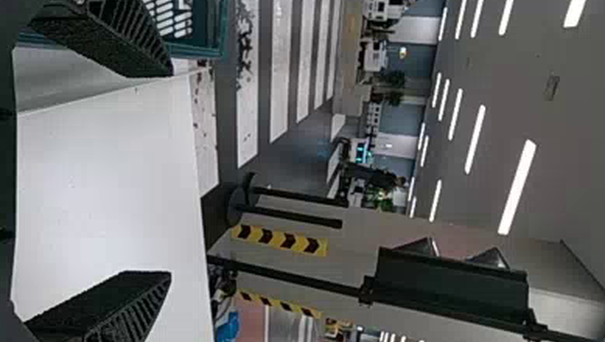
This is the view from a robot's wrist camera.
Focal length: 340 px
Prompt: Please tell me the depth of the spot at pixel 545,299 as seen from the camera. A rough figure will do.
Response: 89 in from the camera.

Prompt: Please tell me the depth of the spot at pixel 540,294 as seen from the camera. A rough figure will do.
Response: 89 in from the camera.

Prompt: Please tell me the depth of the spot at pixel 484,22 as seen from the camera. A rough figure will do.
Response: 268 in from the camera.

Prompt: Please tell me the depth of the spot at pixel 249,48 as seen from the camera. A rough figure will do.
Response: 103 in from the camera.

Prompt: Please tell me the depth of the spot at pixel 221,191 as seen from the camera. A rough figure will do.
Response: 99 in from the camera.

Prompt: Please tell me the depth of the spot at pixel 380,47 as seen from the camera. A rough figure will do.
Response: 348 in from the camera.

